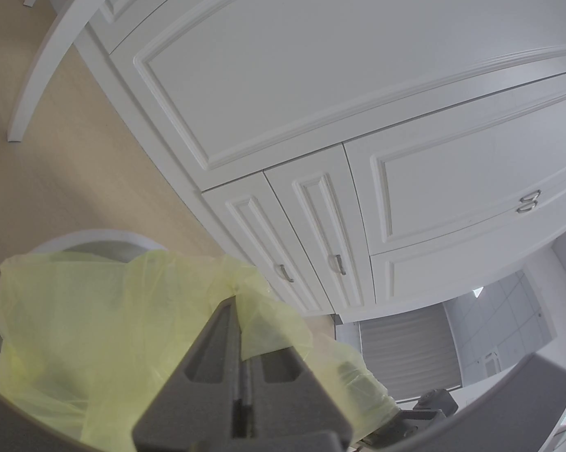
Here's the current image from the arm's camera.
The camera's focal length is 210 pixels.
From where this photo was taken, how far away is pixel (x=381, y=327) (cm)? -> 593.4 cm
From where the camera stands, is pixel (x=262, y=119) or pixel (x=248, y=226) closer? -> Pixel (x=262, y=119)
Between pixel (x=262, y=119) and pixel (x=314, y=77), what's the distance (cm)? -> 12.7 cm
